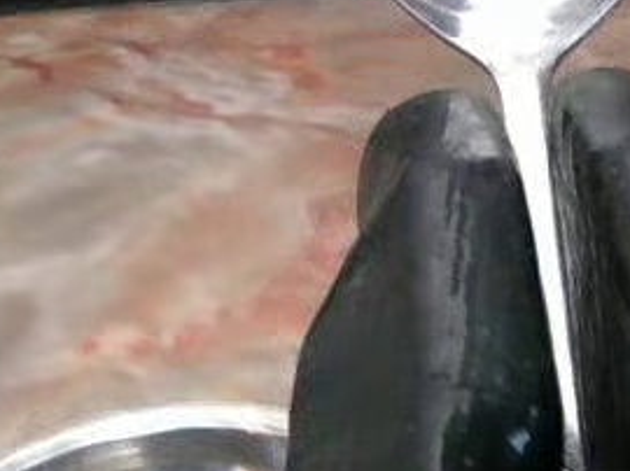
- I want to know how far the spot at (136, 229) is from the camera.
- ~50.8 cm
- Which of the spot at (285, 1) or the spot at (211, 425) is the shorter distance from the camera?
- the spot at (211, 425)
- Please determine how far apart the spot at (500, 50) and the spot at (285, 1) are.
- ~83.8 cm
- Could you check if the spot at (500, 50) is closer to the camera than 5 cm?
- nope
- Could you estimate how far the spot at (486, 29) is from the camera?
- ~11.3 cm
